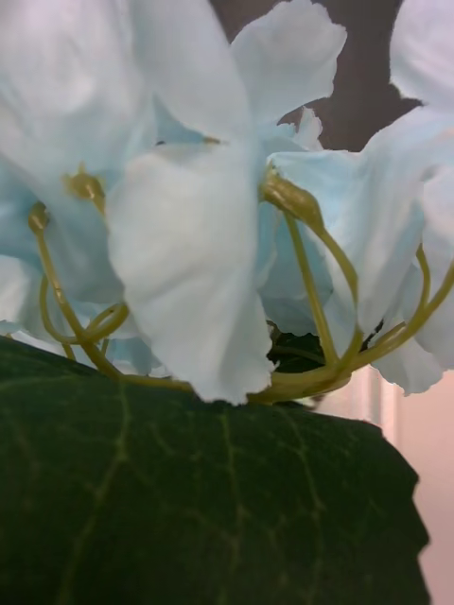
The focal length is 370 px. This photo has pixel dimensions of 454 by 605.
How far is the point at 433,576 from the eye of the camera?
333 mm

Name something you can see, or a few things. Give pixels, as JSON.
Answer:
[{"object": "dark leaf", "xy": [189, 510]}]

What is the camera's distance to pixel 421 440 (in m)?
0.358

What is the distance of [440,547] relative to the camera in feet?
1.104

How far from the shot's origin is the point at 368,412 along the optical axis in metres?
0.365

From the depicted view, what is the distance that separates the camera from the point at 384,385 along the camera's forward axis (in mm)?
370

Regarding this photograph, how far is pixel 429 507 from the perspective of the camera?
34.5 centimetres

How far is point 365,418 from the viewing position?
14.32 inches
